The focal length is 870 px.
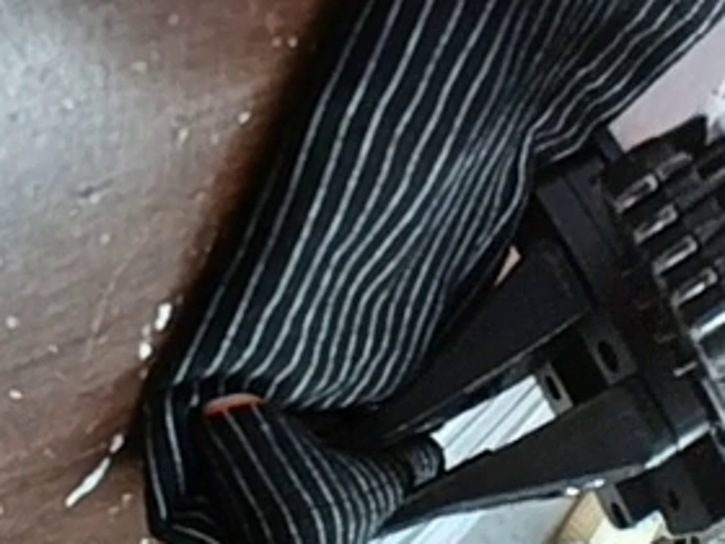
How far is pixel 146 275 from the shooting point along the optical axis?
5.72 inches

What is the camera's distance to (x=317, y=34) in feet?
0.499

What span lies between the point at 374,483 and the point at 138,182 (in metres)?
0.082

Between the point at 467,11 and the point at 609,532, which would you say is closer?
the point at 467,11

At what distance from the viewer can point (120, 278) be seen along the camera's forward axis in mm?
140

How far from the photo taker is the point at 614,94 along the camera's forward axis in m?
0.195

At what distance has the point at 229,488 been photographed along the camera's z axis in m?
0.156

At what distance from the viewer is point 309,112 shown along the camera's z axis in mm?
154

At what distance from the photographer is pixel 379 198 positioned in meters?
0.164

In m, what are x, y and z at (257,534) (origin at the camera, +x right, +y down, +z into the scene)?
(-0.018, 0.048, 0.152)

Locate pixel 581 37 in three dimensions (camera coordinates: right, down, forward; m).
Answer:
(0.047, -0.048, 0.176)

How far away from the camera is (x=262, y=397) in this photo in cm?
17.0

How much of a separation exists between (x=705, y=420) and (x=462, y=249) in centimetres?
6.6

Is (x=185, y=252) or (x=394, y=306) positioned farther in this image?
(x=394, y=306)

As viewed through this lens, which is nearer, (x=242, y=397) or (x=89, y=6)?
(x=89, y=6)

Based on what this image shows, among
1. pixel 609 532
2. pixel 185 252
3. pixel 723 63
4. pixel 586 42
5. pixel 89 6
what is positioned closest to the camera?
pixel 89 6

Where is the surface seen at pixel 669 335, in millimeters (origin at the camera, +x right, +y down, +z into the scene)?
(65, 14, 178)

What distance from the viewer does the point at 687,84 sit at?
0.433 m

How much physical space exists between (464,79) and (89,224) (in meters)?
0.076

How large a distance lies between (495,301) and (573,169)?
35 mm

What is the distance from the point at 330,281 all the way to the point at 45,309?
0.188 feet

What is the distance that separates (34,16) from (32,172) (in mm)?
23

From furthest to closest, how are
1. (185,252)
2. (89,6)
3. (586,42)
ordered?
(586,42) > (185,252) > (89,6)
